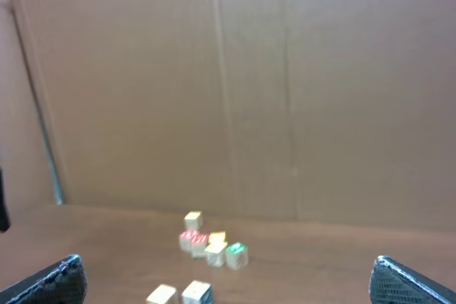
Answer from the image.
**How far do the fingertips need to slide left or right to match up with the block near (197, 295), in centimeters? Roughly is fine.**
4 cm left

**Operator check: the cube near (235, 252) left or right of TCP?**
right

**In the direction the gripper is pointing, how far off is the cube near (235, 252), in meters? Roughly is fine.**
0.32 m

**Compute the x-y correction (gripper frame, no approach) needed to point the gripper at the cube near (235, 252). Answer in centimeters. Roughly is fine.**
1 cm right, 28 cm down

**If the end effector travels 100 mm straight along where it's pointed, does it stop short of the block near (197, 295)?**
yes

